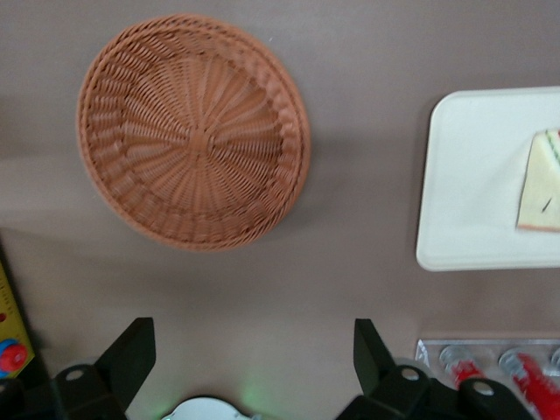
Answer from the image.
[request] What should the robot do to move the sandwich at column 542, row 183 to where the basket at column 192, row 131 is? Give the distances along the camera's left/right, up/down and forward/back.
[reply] Left: 48.8 cm, then up: 6.8 cm, then back: 1.6 cm.
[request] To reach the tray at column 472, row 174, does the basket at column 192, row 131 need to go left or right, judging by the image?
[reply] Right.
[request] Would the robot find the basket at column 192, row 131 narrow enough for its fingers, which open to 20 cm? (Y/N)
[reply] N.
